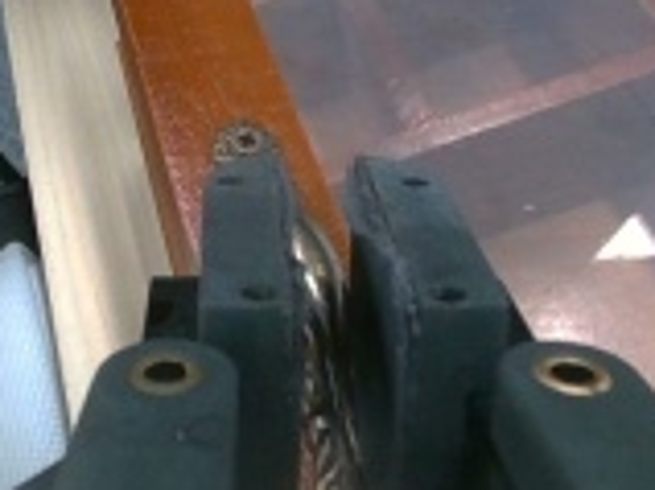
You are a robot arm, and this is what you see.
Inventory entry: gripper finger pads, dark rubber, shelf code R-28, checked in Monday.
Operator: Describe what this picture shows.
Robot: Two dark gripper jaws point toward an orange-brown wooden strip, with a shiny metal object seen between them and a glossy, see-through-looking surface to the right.
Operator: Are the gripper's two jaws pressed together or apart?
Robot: The two jaws are apart, with a gap between them.
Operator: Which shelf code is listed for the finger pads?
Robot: The shelf code listed is R-28.
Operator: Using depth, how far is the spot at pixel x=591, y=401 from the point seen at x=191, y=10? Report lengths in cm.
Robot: 11.9
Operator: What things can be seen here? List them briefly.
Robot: Gripper jaws, a shiny metal object, brown and pale wooden strips, a glossy surface
